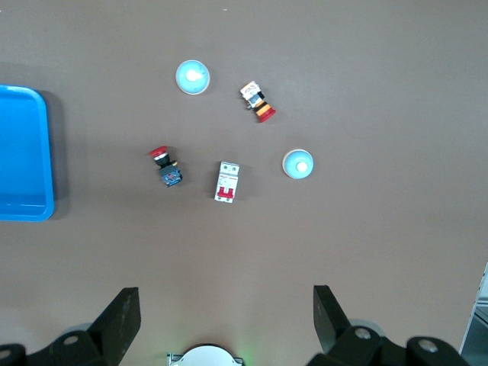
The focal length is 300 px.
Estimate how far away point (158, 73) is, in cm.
57.0
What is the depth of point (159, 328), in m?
0.71
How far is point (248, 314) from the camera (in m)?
0.71
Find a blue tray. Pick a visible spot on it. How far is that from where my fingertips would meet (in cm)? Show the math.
Where the fingertips would meet: pixel (226, 291), depth ≈ 16.4 cm
Blue tray: pixel (26, 177), depth ≈ 60.1 cm
Ahead = object depth − fingertip depth = 60.1 − 16.4 = 43.7 cm
Right of the fingertips ≈ -44.1 cm
Down from the fingertips ≈ -7.4 cm
Straight-line distance = √(ahead² + right² + down²) = √(43.7² + (-44.1)² + (-7.4)²) = 62.5 cm
